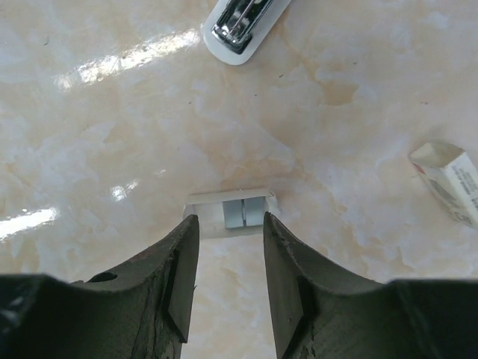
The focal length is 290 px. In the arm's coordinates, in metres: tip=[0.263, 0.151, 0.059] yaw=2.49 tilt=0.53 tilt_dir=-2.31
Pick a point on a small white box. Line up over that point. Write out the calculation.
Small white box: pixel (444, 164)
Spot straight below the gripper: (228, 188)
Offset right in the image ≈ 0.119 m
Offset up in the image ≈ 0.025 m
Image right, in the arm's axes = (cos(yaw), sin(yaw)) = (cos(2.49), sin(2.49)) = (-0.795, 0.606)
Image up, in the arm's axes = (-sin(yaw), cos(yaw)) = (-0.606, -0.795)
Move = offset right × image right + offset up × image up = 0.119 × (-0.795, 0.606) + 0.025 × (-0.606, -0.795) = (-0.110, 0.052) m
Target = tip + move = (0.263, 0.151) + (-0.110, 0.052) = (0.153, 0.203) m
Distance to move = √((-0.110)² + 0.052²) = 0.122 m
Lined up before moving (within 0.02 m)? 0.122 ≥ 0.02, so no
